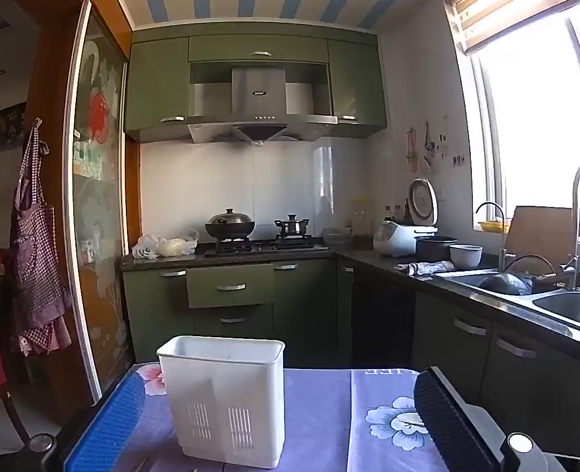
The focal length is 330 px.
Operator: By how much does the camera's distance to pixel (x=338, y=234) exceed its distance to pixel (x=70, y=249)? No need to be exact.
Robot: 52 inches
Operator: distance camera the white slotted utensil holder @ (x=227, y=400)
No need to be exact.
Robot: 13 inches
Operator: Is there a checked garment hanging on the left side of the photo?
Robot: Yes, a checked garment is hanging on the left side.
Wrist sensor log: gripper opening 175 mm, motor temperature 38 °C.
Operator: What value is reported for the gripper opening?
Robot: 175 mm
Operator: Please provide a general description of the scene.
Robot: The photo shows a kitchen with dark green cabinets, a dark countertop and a range hood above a stove. A white slotted container stands on a floral-patterned surface in the foreground, between two blue gripper fingers. Bright light enters through a window on the right, near the sink.
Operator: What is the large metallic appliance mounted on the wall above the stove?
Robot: It is a range hood.
